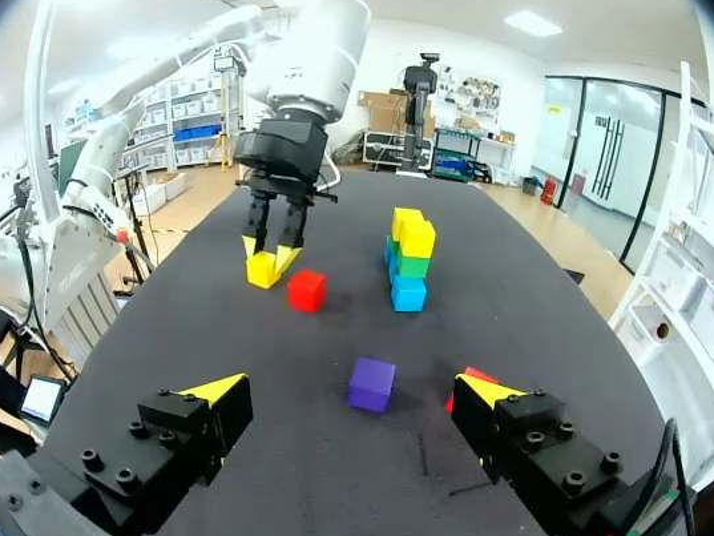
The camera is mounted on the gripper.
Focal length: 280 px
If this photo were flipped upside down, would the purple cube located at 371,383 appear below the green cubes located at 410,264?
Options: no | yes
no
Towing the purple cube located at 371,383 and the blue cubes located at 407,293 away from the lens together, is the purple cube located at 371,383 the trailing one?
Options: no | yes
yes
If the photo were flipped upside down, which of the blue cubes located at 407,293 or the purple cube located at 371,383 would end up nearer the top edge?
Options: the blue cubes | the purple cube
the purple cube
